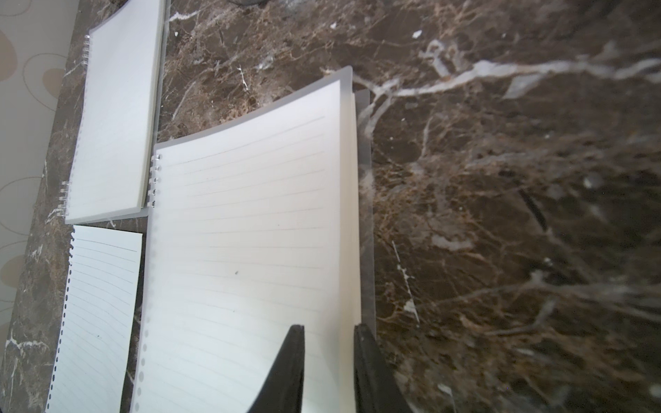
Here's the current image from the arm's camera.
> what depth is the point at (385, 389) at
6.4 cm.
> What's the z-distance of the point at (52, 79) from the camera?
43.4 cm.
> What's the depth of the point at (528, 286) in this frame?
9.0 cm.
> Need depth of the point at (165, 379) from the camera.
17.0 cm.
